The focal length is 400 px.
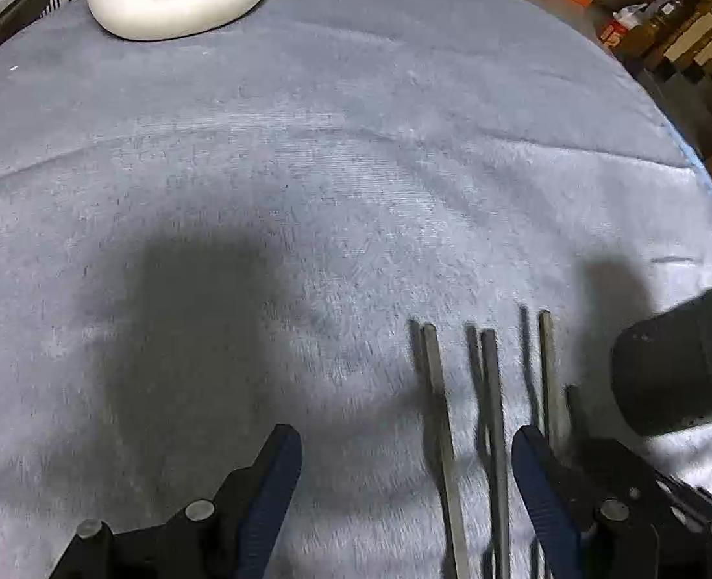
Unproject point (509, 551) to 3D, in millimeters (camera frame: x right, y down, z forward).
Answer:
(68, 119, 144)

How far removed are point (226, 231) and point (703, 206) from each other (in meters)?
0.500

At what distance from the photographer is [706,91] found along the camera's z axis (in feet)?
5.981

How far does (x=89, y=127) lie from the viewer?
0.189 m

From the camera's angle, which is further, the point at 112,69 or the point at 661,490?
the point at 112,69

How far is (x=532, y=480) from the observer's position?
0.089m

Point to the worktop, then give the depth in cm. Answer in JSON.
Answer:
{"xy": [275, 144], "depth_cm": 20.9}

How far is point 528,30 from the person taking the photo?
0.384 metres

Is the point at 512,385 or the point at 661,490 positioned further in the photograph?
the point at 512,385

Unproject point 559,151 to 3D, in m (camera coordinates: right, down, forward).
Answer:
(0.158, -0.114, 0.276)

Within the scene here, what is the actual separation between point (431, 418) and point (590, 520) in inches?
4.09

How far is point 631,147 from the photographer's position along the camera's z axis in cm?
32.8

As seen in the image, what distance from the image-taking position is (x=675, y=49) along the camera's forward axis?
6.076 feet

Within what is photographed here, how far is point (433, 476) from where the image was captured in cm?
15.4

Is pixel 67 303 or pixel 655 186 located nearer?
pixel 67 303

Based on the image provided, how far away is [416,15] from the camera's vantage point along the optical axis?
0.320 metres

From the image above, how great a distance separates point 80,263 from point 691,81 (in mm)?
3539

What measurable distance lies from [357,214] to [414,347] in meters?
0.073
